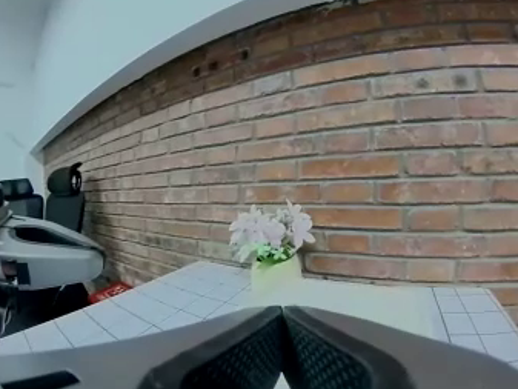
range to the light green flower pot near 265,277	49.4 centimetres
